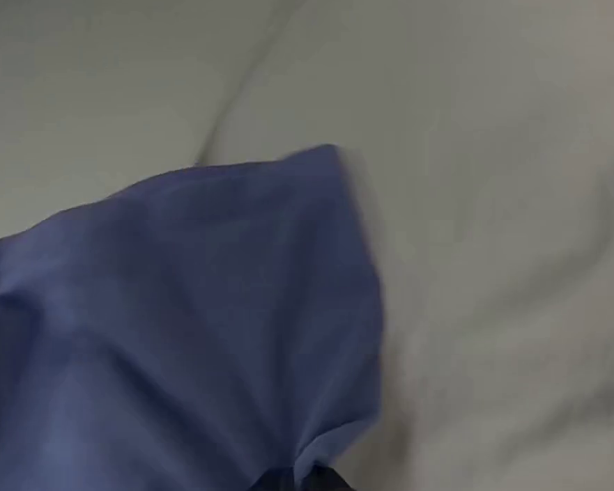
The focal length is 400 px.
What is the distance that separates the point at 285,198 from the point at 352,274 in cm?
3.9

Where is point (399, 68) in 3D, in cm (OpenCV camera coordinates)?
(4.4, -8.6, 17.8)

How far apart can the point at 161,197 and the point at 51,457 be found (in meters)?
0.11

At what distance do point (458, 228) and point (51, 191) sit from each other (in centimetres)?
18.1

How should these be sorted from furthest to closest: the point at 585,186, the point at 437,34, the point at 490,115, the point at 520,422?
1. the point at 437,34
2. the point at 490,115
3. the point at 585,186
4. the point at 520,422

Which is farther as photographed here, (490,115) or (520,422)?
(490,115)

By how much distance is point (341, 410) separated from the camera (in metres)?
0.11

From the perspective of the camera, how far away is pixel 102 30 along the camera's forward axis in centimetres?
24.3

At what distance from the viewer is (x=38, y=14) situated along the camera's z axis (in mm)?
305

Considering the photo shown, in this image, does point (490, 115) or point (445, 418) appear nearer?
point (445, 418)

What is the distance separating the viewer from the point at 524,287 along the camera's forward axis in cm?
12.2

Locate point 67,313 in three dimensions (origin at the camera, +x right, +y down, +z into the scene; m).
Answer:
(-0.091, 0.023, 0.131)

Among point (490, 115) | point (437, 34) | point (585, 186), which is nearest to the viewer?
point (585, 186)

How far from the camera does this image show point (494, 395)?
107 mm

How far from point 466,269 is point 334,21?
16.0 centimetres

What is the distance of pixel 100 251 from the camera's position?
0.14 metres

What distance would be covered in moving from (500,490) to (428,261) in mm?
77

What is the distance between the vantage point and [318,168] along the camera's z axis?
15.1 centimetres

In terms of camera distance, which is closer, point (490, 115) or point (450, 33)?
point (490, 115)

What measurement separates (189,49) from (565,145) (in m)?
0.20

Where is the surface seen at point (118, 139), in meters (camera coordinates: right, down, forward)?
(-0.090, -0.054, 0.176)

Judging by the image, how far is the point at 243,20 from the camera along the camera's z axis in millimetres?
215

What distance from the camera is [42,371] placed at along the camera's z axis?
0.413ft
